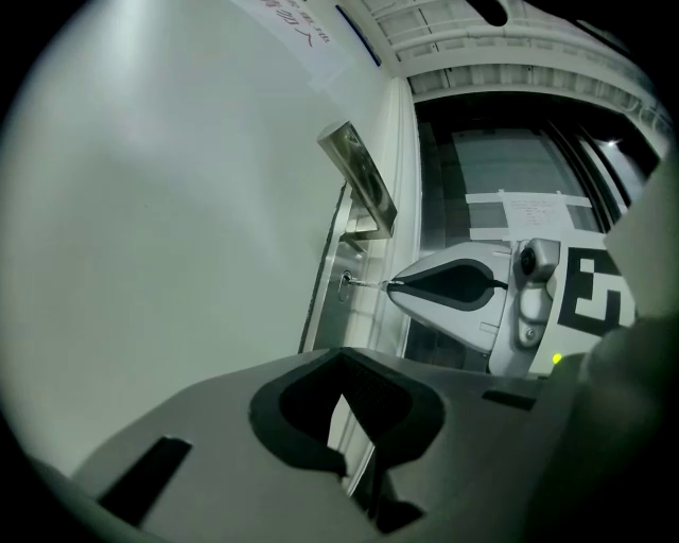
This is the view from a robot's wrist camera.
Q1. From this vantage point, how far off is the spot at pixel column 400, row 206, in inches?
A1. Approx. 11 inches

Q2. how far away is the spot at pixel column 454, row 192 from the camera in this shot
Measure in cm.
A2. Approx. 58 centimeters

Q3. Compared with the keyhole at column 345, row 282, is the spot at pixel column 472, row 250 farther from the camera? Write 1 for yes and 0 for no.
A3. 0

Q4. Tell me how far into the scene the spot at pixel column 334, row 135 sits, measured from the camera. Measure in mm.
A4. Approx. 83 millimeters

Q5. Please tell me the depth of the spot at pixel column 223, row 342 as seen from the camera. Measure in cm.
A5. Approx. 10 centimeters

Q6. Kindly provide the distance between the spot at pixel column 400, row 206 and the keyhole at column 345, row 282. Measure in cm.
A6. Approx. 20 centimeters

